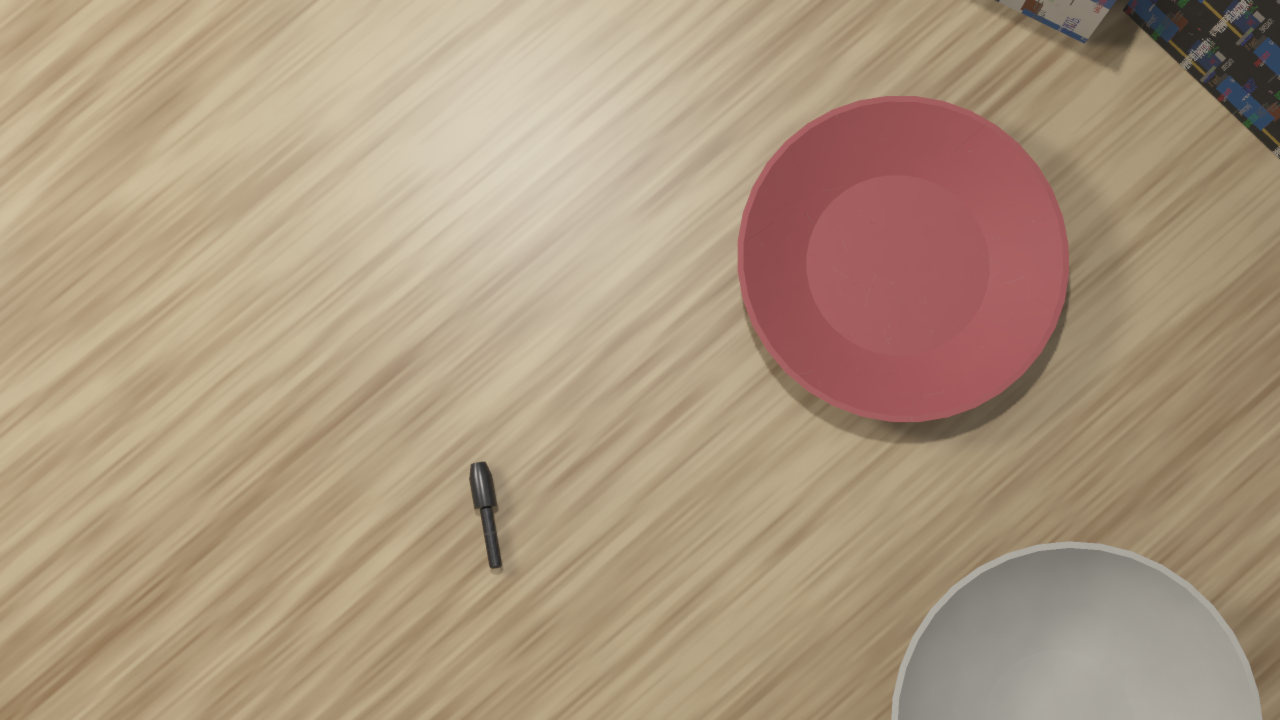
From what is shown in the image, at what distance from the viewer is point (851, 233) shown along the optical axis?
3.418 ft

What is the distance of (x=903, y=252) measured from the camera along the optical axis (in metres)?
1.041

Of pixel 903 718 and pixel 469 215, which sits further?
pixel 469 215

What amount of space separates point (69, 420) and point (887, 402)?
0.400 m

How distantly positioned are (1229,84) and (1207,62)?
1.5 cm

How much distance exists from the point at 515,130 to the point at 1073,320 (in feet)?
0.961

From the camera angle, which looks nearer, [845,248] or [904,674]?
[904,674]

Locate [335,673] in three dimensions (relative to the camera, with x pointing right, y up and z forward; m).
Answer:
(-0.147, -0.151, 1.015)

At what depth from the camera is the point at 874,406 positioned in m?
1.012

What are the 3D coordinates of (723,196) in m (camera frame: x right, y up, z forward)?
(0.042, 0.081, 1.049)

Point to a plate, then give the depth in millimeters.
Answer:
[903, 258], 1040 millimeters

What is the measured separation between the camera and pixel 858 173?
104.4 cm

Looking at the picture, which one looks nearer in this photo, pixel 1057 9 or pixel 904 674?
pixel 904 674

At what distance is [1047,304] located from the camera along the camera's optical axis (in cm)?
102.0

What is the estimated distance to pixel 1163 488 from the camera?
3.375ft

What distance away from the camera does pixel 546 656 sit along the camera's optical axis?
1.016 m

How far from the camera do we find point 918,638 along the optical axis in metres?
0.972

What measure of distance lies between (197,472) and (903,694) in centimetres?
35.7
